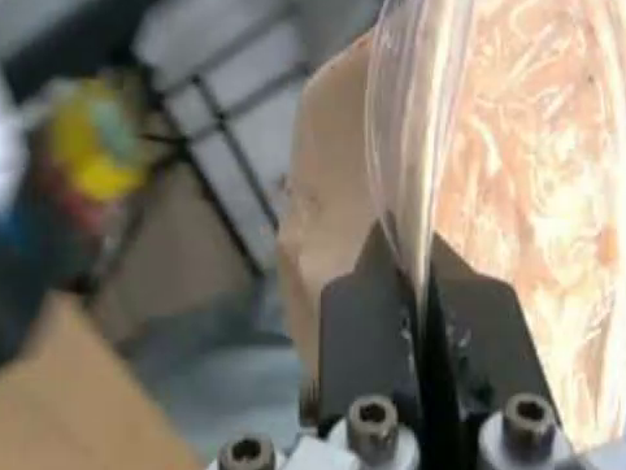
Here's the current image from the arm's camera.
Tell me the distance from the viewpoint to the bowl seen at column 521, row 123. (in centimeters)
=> Looks like 19.6 cm.
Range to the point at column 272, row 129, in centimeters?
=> About 282.2 cm.
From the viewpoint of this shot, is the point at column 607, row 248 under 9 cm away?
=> no
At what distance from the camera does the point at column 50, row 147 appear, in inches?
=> About 32.1 in.
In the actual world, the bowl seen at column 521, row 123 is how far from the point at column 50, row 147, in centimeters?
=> Straight line: 73.4 cm.
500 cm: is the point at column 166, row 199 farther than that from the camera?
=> no
